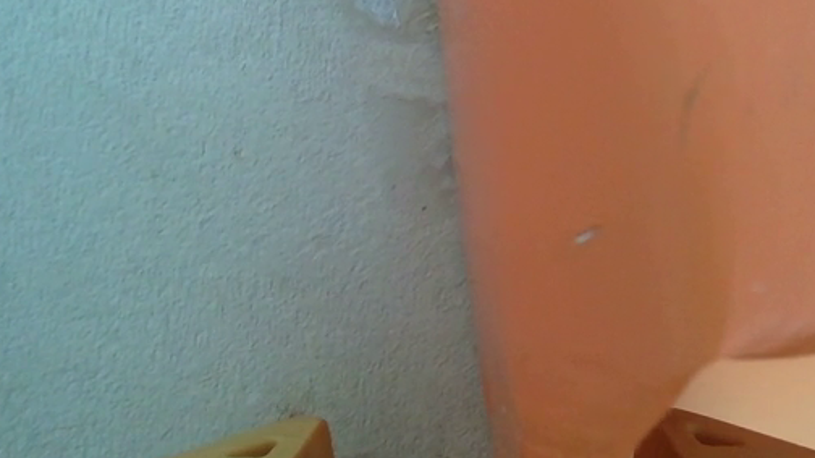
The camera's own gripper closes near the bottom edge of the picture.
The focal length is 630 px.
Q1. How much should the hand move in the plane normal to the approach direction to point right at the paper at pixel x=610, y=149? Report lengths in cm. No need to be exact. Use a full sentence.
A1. The in-plane displacement from the gripper axis to the paper at pixel x=610, y=149 amounts to 2cm right and 3cm up.

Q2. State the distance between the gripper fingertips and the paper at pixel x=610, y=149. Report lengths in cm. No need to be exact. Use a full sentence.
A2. From the end effector fingertips to the paper at pixel x=610, y=149 it is 5cm.

